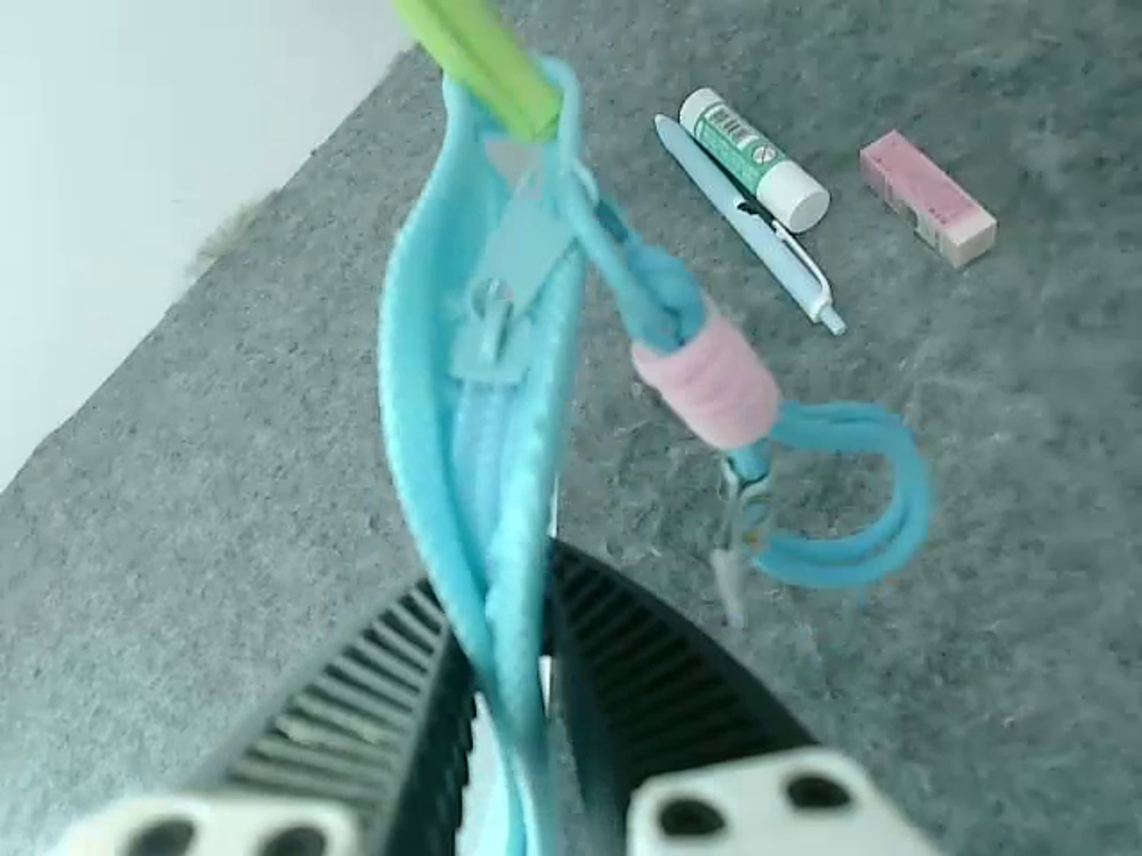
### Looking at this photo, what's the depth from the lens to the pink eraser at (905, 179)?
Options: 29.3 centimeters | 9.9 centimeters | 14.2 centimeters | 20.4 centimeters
29.3 centimeters

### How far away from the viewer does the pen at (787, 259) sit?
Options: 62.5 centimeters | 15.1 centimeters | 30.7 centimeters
30.7 centimeters

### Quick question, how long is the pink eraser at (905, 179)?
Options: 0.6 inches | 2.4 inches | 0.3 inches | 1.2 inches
2.4 inches

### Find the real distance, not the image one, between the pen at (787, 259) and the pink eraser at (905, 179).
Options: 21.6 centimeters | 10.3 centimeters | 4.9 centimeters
4.9 centimeters

